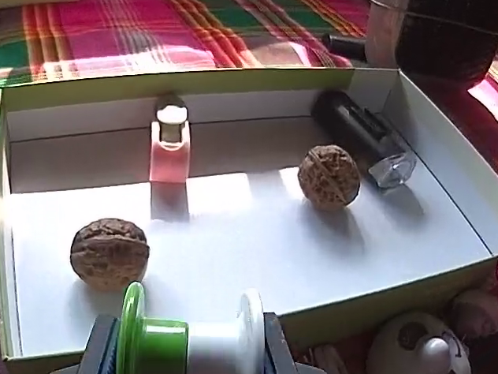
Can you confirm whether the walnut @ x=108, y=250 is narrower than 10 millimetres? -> No
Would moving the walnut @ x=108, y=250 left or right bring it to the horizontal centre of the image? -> Right
